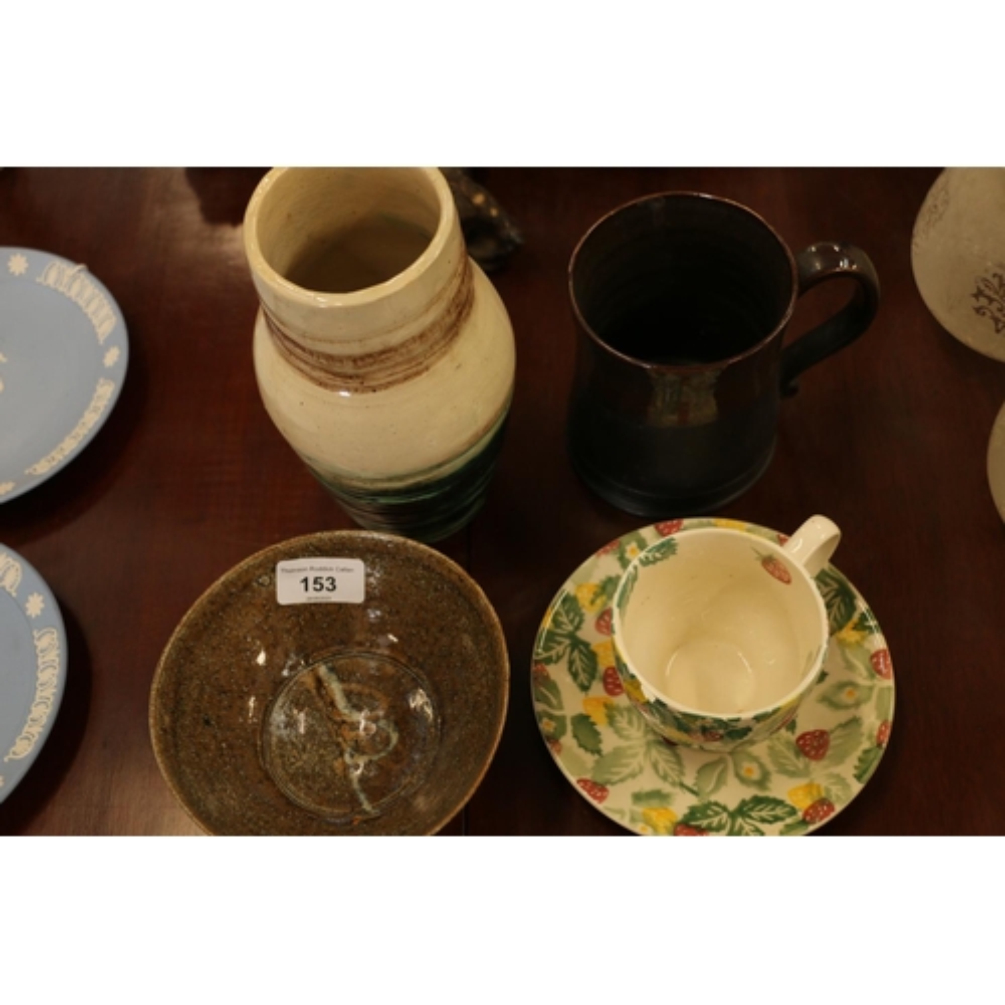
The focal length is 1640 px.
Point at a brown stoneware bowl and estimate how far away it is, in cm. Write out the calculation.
Position in the image: (332, 692)
Edges: (155, 740), (505, 644)
Apparent size = √((505 - 155)² + (740 - 644)²) = 363 px
Real size ≈ 14.5 cm
Distance = focal length × real size / apparent size = 1640 × 14.5 / 363 = 65.5 cm
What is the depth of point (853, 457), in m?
0.732
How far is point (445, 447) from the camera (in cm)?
62.3
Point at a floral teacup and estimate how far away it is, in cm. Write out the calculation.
Position in the image: (722, 632)
Edges: (646, 720), (825, 517)
Apparent size = √((825 - 646)² + (720 - 517)²) = 271 px
Real size ≈ 10.5 cm
Distance = focal length × real size / apparent size = 1640 × 10.5 / 271 = 63.5 cm
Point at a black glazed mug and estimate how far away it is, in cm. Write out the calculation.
Position in the image: (692, 346)
Edges: (620, 507), (756, 214)
Apparent size = √((756 - 620)² + (507 - 214)²) = 323 px
Real size ≈ 13.1 cm
Distance = focal length × real size / apparent size = 1640 × 13.1 / 323 = 66.5 cm
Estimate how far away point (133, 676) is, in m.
0.699
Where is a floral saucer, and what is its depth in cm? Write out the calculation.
Position in the image: (700, 776)
Edges: (531, 684), (885, 748)
Apparent size = √((885 - 531)² + (748 - 684)²) = 360 px
Real size ≈ 14.0 cm
Distance = focal length × real size / apparent size = 1640 × 14.0 / 360 = 63.8 cm
